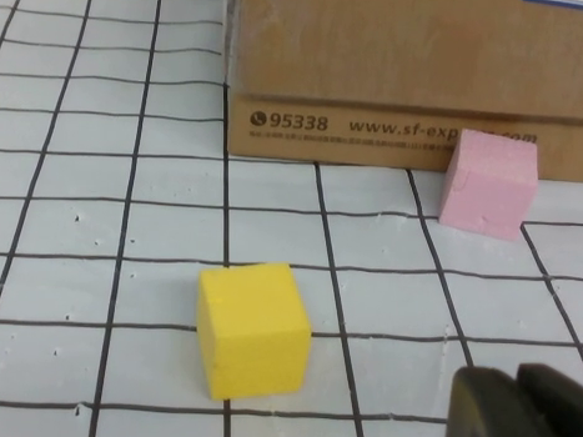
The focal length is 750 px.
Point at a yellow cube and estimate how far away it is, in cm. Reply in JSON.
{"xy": [252, 328], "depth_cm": 27.9}
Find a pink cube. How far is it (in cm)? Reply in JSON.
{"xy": [489, 182], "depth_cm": 36.3}
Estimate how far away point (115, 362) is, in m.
0.311
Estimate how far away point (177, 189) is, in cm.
40.3
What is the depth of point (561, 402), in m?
0.097
